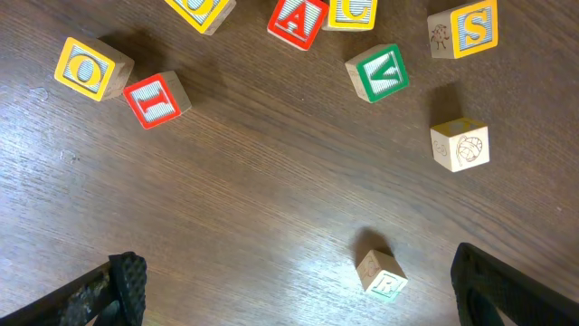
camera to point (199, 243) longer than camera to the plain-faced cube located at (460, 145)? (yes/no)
yes

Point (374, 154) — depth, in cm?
25.3 centimetres

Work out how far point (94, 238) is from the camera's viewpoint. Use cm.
26.8 centimetres

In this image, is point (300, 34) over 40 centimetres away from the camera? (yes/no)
no

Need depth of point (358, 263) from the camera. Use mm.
295 millimetres

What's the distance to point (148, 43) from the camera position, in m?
0.212 metres

